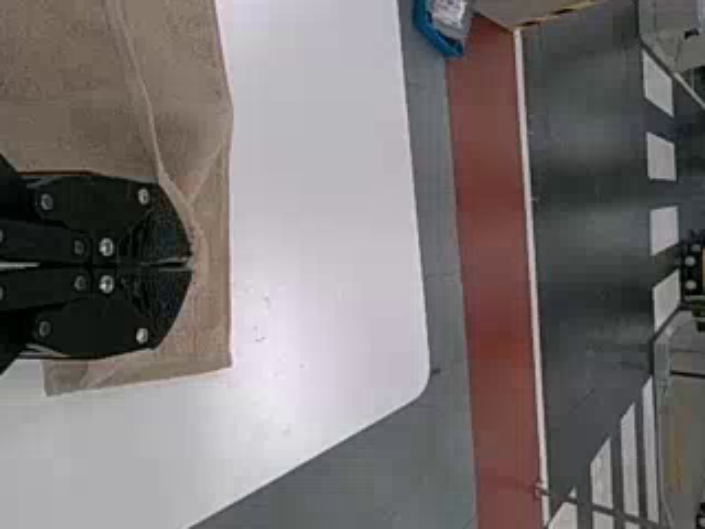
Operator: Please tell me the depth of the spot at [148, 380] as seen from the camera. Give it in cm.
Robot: roughly 35.4 centimetres
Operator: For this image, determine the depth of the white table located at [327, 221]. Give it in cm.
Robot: roughly 50.9 centimetres
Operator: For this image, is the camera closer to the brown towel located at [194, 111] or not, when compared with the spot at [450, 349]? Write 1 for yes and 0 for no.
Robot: 1
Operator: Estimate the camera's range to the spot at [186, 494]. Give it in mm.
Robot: roughly 384 millimetres
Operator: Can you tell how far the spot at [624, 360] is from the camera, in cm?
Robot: roughly 468.5 centimetres
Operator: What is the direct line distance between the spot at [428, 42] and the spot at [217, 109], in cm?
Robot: roughly 197.9 centimetres
